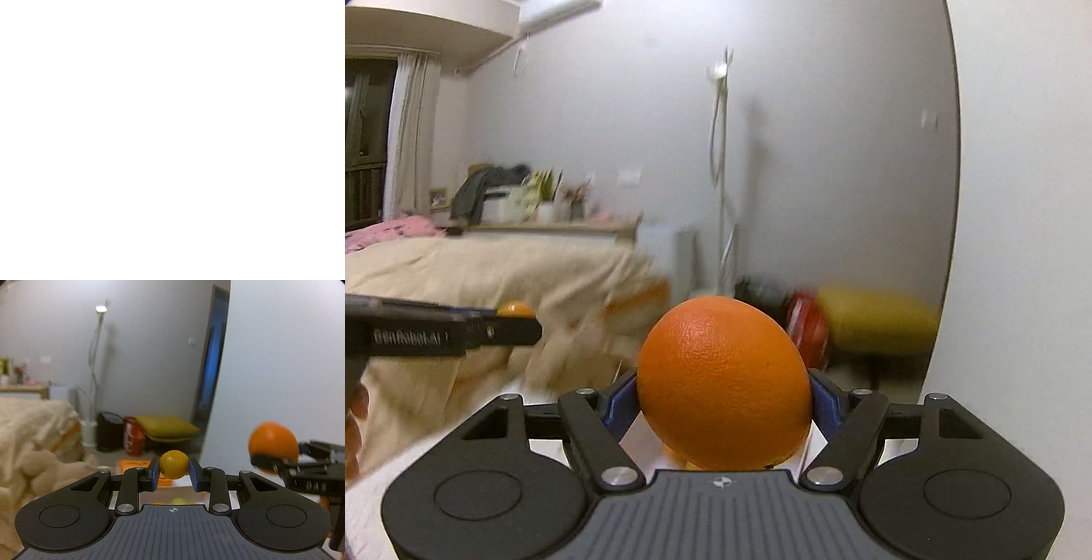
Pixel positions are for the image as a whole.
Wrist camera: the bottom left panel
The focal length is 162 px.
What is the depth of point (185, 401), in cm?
206.5
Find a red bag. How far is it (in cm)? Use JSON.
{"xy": [134, 439], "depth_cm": 160.8}
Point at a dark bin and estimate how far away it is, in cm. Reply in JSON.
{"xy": [109, 432], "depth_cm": 156.9}
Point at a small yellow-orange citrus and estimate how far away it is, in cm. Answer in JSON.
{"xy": [173, 467], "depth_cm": 13.1}
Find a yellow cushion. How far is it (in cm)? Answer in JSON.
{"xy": [168, 428], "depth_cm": 156.7}
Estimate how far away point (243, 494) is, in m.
0.08
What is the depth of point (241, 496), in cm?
8.0
